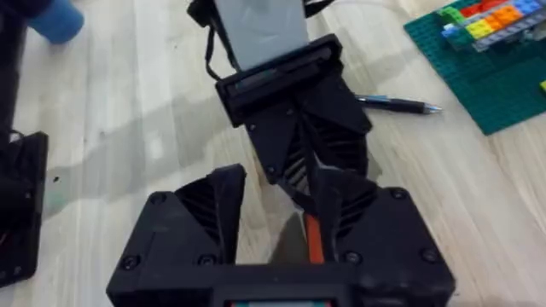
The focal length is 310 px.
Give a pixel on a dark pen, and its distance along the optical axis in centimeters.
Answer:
(394,103), 33.2 centimeters

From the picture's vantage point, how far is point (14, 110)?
19.46 inches

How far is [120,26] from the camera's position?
51.2 cm

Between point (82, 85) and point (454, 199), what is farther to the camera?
point (82, 85)

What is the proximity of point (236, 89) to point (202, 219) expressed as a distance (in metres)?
0.118

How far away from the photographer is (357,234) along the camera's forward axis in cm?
12.4

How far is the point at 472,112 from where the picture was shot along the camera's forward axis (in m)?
0.313

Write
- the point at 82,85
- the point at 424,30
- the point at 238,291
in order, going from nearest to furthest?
the point at 238,291, the point at 424,30, the point at 82,85

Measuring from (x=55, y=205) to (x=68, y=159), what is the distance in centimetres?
6.5

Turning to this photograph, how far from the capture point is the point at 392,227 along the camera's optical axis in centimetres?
12.6

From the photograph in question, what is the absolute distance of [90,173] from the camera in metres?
0.407

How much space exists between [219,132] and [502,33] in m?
0.298

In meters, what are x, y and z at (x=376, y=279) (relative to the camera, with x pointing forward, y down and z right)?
(0.102, 0.043, 0.033)

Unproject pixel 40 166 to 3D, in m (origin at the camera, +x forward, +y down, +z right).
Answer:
(0.423, 0.024, -0.321)

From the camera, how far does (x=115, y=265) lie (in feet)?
1.136

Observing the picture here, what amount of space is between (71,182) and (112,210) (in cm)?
8.4

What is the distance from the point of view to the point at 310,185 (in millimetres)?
226

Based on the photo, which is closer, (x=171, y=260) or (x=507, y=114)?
(x=171, y=260)
